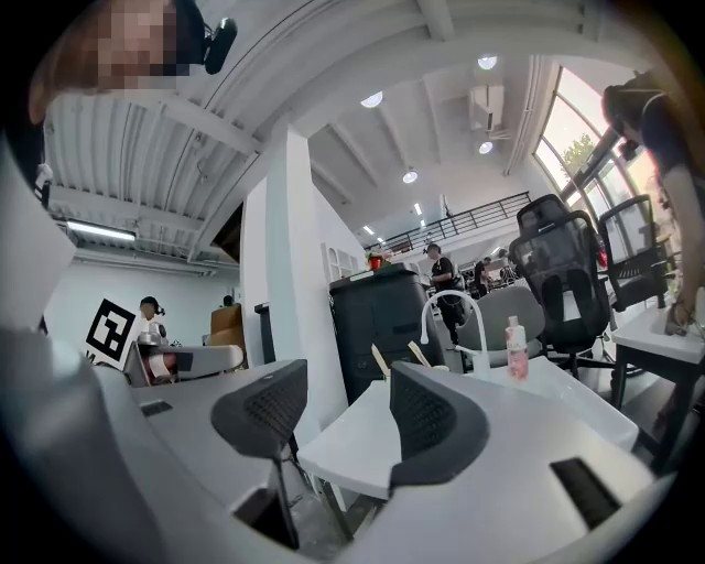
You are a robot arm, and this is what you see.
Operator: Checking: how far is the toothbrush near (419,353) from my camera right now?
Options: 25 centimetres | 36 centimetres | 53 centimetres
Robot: 53 centimetres
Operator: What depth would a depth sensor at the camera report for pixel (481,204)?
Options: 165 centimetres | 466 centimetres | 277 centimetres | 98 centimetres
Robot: 466 centimetres
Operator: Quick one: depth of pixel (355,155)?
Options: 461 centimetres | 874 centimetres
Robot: 461 centimetres
